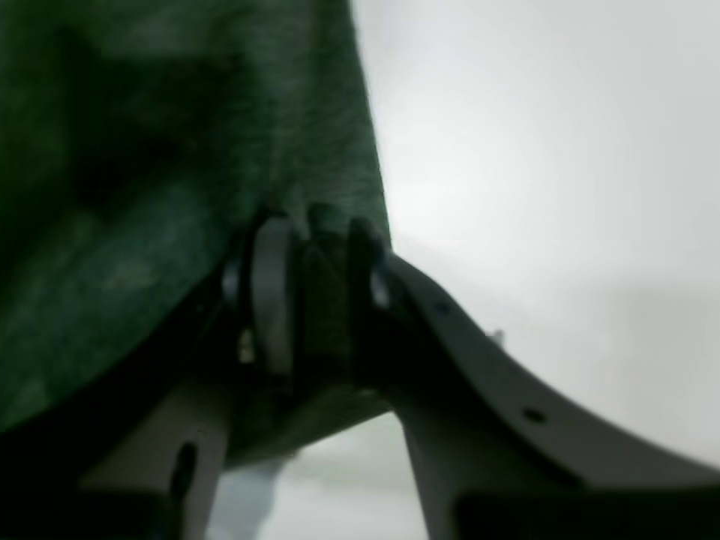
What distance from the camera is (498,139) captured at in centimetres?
12.6

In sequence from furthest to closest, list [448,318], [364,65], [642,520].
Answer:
[364,65], [448,318], [642,520]

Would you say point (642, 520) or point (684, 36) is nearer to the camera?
point (642, 520)

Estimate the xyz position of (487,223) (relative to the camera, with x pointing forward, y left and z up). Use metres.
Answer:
(0.133, -0.041, 0.015)

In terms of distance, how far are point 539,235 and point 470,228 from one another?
23 mm

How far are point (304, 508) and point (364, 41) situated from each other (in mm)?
163

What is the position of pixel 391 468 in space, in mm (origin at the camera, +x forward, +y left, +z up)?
(154, -11, -74)

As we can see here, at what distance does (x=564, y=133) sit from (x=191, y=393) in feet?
0.407

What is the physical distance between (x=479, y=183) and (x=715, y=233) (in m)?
0.081

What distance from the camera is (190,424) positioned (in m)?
0.068

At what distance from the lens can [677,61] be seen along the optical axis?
12.3 cm

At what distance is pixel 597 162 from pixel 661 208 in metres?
0.027

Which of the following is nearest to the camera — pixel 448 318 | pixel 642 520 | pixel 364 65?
pixel 642 520

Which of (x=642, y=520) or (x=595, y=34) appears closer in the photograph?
(x=642, y=520)

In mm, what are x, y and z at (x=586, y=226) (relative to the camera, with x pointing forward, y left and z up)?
(135, -72, 14)

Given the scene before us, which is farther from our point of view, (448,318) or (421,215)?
(421,215)

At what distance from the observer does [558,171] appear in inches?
5.12

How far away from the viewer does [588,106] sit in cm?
12.5

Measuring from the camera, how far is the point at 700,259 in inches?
5.55

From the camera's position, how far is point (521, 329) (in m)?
0.144

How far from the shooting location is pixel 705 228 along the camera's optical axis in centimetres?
13.8

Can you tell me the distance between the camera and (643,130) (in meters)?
0.128
